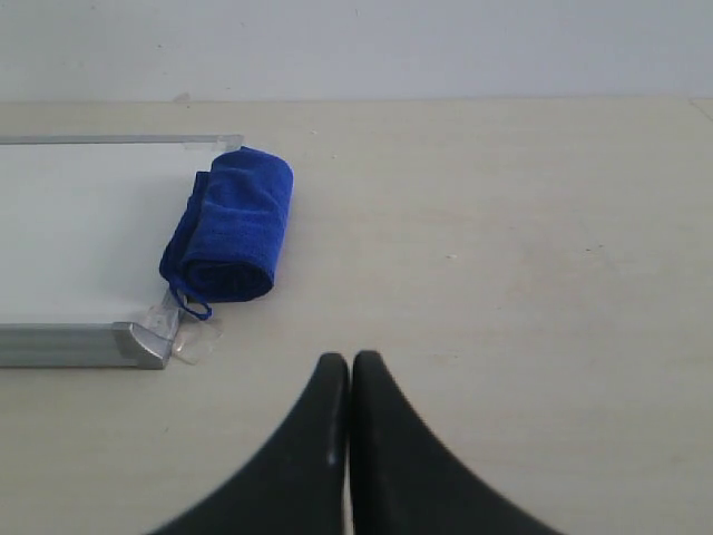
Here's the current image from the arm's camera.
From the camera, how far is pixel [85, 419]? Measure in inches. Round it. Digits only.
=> 12
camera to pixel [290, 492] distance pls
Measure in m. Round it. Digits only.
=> 0.07
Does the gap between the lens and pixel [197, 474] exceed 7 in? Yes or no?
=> yes
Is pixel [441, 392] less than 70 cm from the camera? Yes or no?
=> yes
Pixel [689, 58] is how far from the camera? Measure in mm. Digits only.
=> 597
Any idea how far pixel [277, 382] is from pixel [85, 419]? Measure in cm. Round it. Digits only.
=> 11
